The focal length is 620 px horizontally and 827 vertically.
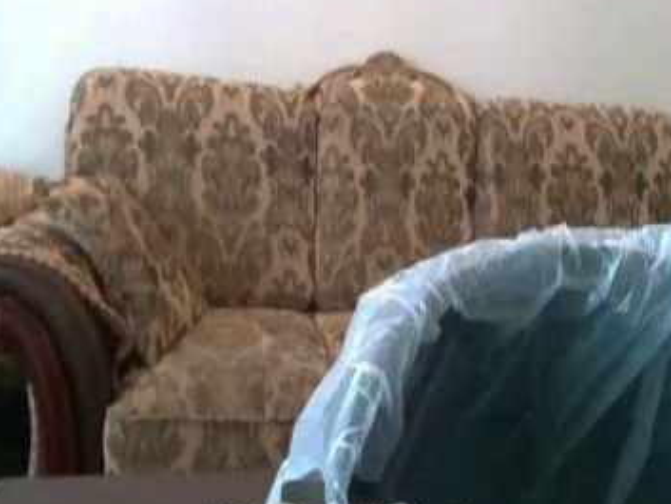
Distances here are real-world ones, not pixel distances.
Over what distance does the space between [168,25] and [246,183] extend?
22.21 inches

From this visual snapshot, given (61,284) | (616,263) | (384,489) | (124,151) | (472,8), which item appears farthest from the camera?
(472,8)

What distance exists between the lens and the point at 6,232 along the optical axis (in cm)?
136.0

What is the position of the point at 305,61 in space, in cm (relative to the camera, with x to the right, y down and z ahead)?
(-12.0, -51.4, 225.1)

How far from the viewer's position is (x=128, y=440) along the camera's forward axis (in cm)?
128.8

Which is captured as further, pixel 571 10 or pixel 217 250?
pixel 571 10

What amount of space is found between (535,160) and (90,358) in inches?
59.14

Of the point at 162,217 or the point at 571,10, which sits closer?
the point at 162,217

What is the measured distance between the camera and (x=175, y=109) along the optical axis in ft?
6.18

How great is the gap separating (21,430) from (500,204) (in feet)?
5.01

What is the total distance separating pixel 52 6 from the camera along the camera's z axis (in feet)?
6.71

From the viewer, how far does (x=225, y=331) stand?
1.66 m

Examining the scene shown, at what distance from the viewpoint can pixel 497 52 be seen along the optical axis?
2397 mm

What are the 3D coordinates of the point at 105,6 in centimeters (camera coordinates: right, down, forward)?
(-78.9, -62.5, 208.1)

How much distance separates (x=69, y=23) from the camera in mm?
2062

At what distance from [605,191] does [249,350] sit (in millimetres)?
1329

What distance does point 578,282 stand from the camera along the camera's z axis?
0.25 m

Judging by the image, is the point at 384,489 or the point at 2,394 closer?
the point at 384,489

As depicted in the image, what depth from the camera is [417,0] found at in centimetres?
231.3

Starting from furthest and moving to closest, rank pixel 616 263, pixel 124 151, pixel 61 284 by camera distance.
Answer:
1. pixel 124 151
2. pixel 61 284
3. pixel 616 263

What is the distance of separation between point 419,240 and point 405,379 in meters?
1.82

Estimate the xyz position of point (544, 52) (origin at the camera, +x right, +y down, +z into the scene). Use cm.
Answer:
(78.7, -57.0, 243.4)

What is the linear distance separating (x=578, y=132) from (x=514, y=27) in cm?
43.3
